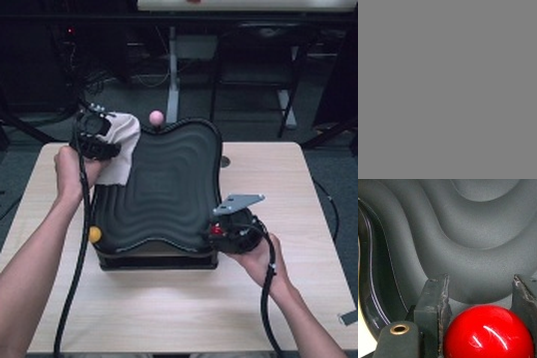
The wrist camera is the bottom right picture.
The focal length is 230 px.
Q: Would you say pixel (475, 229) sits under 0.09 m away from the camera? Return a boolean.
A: false
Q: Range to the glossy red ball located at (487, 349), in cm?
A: 7.2 cm
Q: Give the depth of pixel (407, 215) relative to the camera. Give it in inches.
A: 7.0 in
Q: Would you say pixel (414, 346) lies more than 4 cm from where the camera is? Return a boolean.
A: true
